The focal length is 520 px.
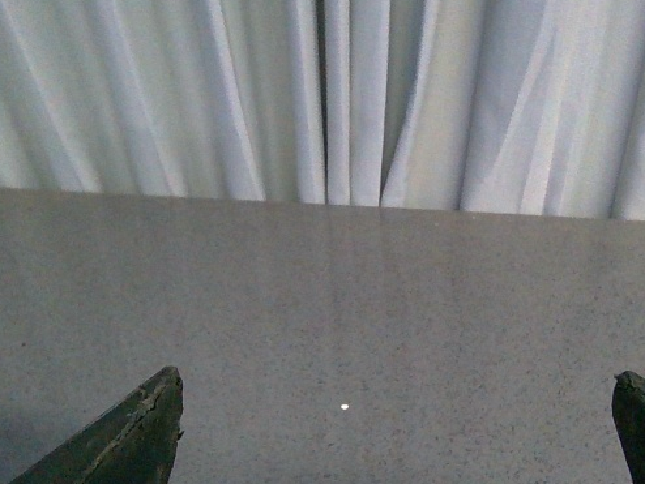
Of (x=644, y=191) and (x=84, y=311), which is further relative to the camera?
(x=644, y=191)

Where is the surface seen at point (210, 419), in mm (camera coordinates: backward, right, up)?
(-398, -85, -136)

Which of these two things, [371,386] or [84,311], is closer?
[371,386]

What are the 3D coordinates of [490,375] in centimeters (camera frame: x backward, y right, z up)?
(-41.6, 13.9, -11.0)

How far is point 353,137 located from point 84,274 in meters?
0.348

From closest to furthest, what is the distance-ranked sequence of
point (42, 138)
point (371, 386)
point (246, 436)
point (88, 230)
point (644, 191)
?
point (246, 436) < point (371, 386) < point (644, 191) < point (88, 230) < point (42, 138)

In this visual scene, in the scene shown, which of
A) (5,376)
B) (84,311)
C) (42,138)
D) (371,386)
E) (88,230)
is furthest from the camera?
(42,138)

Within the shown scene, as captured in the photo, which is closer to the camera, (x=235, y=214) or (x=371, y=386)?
(x=371, y=386)

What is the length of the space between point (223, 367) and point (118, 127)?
0.438 meters

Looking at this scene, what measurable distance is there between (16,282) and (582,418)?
1.904ft

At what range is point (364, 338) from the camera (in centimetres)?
46.9

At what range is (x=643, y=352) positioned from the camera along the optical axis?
42.6 centimetres

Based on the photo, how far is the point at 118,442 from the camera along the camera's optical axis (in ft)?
0.252

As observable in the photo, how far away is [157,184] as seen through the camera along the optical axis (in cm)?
76.8

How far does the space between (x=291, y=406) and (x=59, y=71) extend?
566mm

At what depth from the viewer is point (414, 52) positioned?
57.7 centimetres

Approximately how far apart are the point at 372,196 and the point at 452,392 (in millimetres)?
334

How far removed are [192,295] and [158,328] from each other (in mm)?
55

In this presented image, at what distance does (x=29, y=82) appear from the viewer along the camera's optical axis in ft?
2.342

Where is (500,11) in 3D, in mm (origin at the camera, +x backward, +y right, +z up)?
(-529, 182, 236)

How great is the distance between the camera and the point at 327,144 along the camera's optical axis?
2.158ft

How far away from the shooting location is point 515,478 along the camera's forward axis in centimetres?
33.2

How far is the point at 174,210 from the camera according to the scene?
733mm
